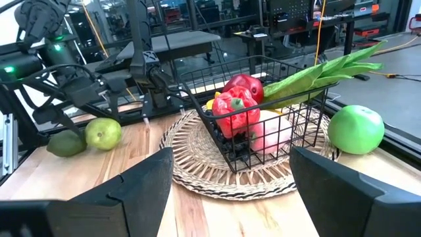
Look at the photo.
Input: left shift needed to align gripper with the green apple at column 356, row 128?
Output: no
Input: From the fingertips, how far forward (along the gripper axis) is the green apple at column 356, row 128?
Output: Depth-wise, along the approach, the green apple at column 356, row 128 lies in front of the fingers by 0.214 meters.
